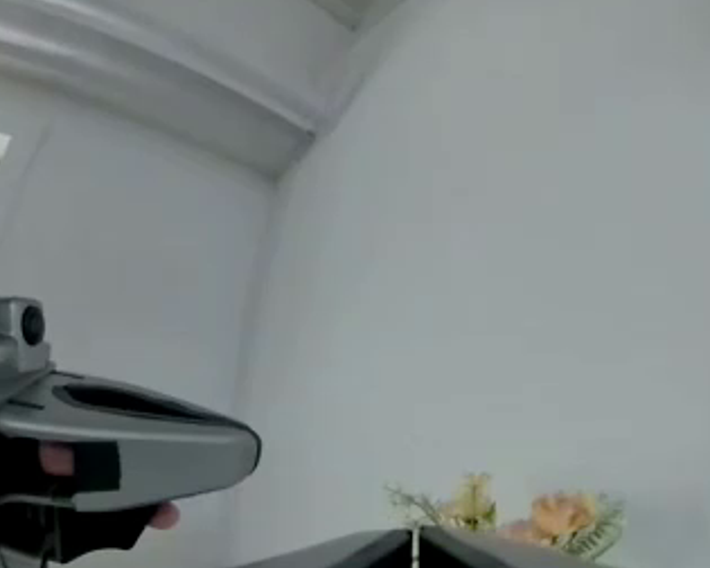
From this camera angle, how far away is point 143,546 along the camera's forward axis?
932mm

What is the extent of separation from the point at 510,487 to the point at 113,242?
1.403m

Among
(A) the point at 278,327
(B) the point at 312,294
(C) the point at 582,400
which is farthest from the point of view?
(A) the point at 278,327

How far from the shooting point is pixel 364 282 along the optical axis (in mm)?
737

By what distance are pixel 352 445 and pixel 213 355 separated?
85.9cm

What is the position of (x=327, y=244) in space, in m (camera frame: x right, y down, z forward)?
(-0.072, -0.105, 0.928)

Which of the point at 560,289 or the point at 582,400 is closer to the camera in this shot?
the point at 582,400

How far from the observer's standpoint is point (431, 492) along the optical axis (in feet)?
1.410

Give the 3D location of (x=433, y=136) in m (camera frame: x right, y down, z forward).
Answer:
(0.156, -0.314, 0.699)

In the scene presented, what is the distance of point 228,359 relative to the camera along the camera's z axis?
1.303 meters

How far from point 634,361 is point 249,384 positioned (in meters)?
1.131

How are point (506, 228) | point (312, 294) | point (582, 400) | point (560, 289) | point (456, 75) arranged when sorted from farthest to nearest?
point (312, 294)
point (456, 75)
point (506, 228)
point (560, 289)
point (582, 400)

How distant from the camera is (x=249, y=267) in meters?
1.428

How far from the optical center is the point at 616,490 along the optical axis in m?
0.240

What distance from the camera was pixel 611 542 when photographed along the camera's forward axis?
6.43 inches

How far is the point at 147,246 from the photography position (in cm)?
122.1

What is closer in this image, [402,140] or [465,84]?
[465,84]

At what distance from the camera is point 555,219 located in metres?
0.413

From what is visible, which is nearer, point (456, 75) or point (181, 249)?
point (456, 75)

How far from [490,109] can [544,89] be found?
0.361 feet

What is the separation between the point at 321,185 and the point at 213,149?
0.622 metres

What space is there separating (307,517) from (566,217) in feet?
2.579

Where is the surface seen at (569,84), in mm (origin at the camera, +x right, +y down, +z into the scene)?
(318, -335, 457)
